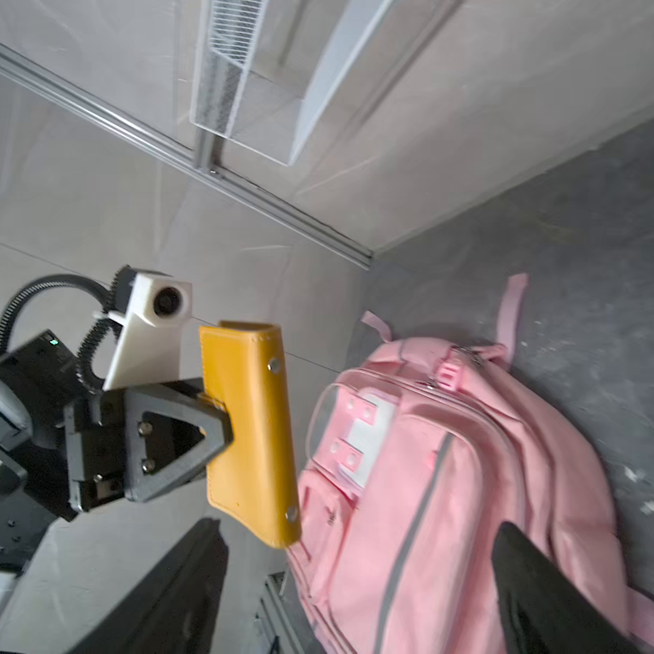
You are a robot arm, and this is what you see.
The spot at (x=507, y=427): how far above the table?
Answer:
2 inches
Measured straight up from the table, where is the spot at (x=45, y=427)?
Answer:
16 inches
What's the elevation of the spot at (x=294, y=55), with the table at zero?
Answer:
13 inches
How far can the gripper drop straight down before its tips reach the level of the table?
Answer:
11 inches
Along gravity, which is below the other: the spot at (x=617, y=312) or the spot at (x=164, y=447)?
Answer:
the spot at (x=617, y=312)
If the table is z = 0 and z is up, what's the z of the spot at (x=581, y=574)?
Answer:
2 inches
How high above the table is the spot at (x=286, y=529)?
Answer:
10 inches
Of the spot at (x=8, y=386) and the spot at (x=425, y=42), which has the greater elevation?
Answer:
the spot at (x=8, y=386)
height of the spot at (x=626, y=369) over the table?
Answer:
0 inches
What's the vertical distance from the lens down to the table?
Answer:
13 inches
